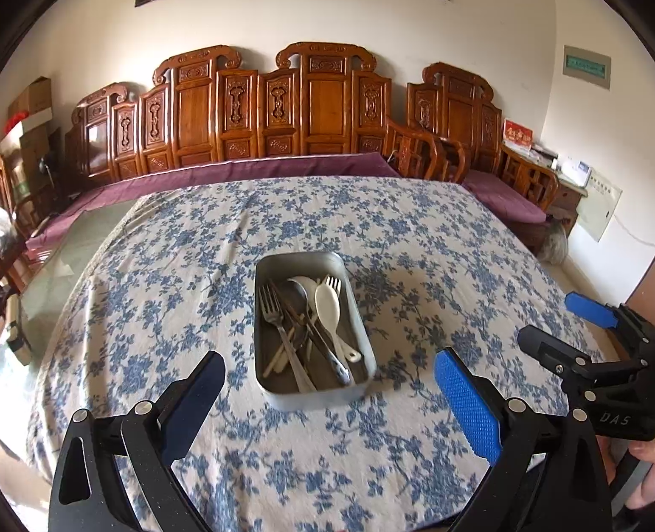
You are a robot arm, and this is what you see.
Find the depth of the spot at pixel 187,248.
A: 141 mm
B: 465 mm
C: 256 mm
-> B: 465 mm
Find the depth of the white plastic spoon located at 327,305.
A: 171 mm
B: 476 mm
C: 240 mm
D: 338 mm
-> D: 338 mm
Find the depth of the metal spoon located at 298,289.
A: 370 mm
B: 182 mm
-> A: 370 mm
Find the depth of the spot at pixel 282,82.
A: 1094 mm
B: 356 mm
C: 752 mm
D: 517 mm
-> A: 1094 mm
Find the depth of the spot at pixel 356,260.
A: 245 mm
B: 457 mm
-> B: 457 mm
Find the depth of the carved wooden bench located at 314,105.
A: 1168 mm
B: 1637 mm
C: 2295 mm
D: 833 mm
-> A: 1168 mm
Along the viewing direction, how far away is the grey metal tray located at 262,270?
A: 364 mm
B: 815 mm
C: 544 mm
-> A: 364 mm
i need the depth for the spot at pixel 259,401
A: 260 mm
B: 393 mm
-> A: 260 mm
